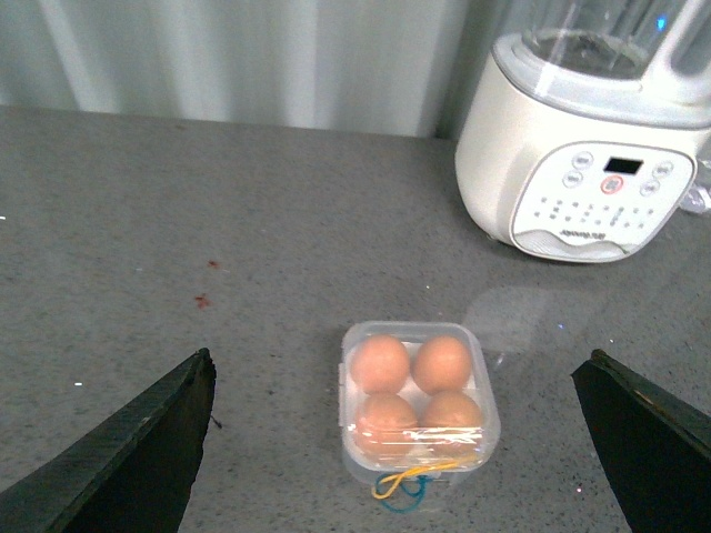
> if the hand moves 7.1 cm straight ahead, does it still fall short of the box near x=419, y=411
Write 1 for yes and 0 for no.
1
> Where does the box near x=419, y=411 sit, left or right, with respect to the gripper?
The answer is right.
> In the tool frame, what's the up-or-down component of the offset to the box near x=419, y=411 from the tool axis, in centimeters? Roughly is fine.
Roughly 15 cm down.
